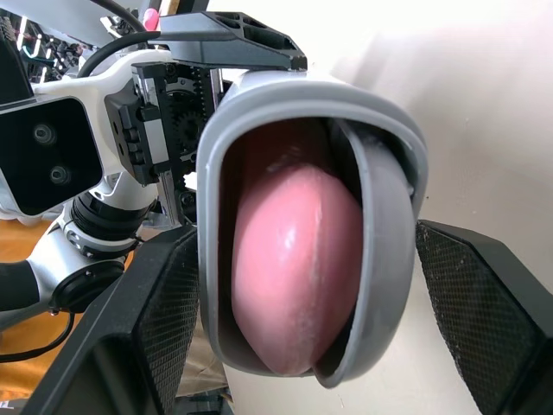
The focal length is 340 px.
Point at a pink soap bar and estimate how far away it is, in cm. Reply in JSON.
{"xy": [298, 235], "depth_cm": 5.7}
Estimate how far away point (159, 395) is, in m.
0.062
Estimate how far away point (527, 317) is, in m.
0.056
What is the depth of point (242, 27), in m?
0.101
